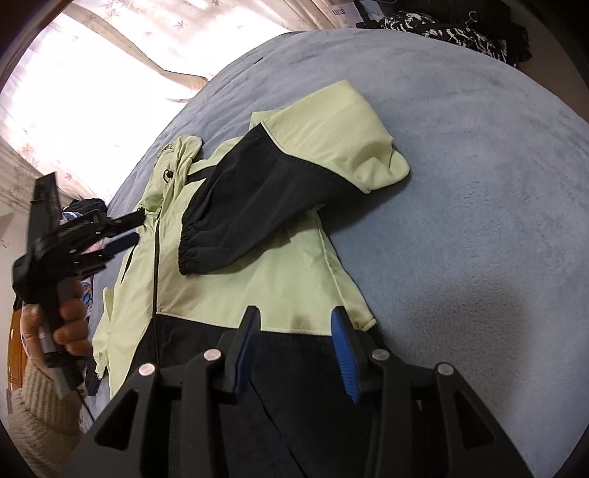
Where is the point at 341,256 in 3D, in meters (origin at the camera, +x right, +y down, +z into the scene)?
(0.035, 0.003, 0.168)

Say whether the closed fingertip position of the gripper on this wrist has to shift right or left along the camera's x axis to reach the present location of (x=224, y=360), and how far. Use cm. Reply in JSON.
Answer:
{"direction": "left", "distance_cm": 2.8}

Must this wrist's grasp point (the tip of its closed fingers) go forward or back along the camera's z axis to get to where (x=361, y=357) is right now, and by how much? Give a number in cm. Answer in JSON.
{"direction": "back", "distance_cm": 5.3}

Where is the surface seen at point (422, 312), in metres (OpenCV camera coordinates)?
(0.078, 0.037, 0.121)

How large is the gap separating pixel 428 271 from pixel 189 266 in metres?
0.247

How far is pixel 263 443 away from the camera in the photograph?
0.409 ft

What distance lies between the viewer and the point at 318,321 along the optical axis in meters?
0.146

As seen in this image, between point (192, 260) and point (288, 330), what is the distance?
0.153m

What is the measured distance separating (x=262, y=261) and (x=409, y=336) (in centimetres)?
13.4

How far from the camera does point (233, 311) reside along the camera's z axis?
19.6 centimetres

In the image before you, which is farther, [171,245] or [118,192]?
[118,192]

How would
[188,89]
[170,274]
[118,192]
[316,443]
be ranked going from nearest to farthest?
[316,443], [170,274], [188,89], [118,192]

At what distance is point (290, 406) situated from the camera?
0.425 ft

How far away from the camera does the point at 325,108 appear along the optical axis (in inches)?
8.12

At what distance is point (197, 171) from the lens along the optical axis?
0.376 m

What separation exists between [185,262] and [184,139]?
43.2 cm

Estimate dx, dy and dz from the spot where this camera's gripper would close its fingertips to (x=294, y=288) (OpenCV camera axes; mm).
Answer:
(-2, -10, 39)

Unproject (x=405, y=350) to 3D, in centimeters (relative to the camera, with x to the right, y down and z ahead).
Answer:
(6.7, 5.9, 11.7)

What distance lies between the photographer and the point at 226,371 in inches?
2.74

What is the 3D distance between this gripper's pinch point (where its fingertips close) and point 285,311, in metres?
0.038

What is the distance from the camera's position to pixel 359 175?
16.8 centimetres

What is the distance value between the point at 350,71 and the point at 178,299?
42.6 cm

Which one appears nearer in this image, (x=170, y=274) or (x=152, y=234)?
(x=170, y=274)

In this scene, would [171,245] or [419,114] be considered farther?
[171,245]

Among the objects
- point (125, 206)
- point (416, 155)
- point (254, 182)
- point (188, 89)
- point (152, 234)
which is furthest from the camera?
point (188, 89)

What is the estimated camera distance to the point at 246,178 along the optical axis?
0.751 feet

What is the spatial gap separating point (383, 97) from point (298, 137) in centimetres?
12.6
